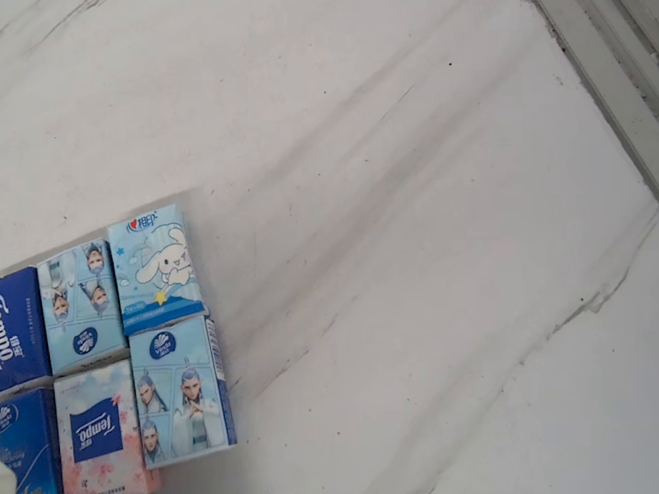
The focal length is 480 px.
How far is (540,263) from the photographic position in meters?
0.309

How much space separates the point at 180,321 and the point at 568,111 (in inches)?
10.86

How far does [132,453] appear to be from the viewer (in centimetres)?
25.9

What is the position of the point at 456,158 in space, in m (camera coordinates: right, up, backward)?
(0.079, 0.053, -0.332)

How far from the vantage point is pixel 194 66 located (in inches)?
14.59

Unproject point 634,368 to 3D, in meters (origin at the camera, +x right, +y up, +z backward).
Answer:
(0.161, -0.062, -0.289)

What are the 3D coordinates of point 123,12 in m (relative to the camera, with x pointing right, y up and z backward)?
(-0.180, 0.189, -0.394)

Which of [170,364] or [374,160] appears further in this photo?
[374,160]

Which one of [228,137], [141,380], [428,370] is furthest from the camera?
[228,137]

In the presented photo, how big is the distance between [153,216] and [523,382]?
24.0 centimetres

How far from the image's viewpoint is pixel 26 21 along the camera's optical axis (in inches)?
15.79

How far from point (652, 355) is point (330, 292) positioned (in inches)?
6.90

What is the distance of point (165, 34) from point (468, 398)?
33.8 centimetres

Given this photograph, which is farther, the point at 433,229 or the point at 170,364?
the point at 433,229

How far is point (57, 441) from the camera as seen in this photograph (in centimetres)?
27.0

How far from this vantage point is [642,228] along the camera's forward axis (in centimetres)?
31.1

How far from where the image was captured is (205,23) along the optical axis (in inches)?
15.06

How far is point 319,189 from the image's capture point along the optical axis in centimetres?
33.0

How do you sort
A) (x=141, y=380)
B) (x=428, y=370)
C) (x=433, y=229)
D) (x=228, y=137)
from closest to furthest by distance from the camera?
(x=141, y=380)
(x=428, y=370)
(x=433, y=229)
(x=228, y=137)

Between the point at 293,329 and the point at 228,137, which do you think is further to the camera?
the point at 228,137

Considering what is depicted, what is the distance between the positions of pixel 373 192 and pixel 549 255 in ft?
0.359

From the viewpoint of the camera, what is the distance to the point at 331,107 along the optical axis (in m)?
0.350

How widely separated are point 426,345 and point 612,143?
0.537 ft
